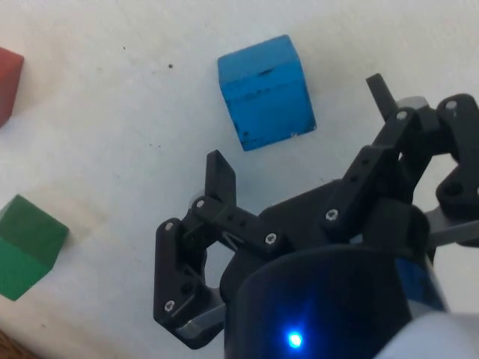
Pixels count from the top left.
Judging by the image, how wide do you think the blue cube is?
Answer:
around 4.7 cm
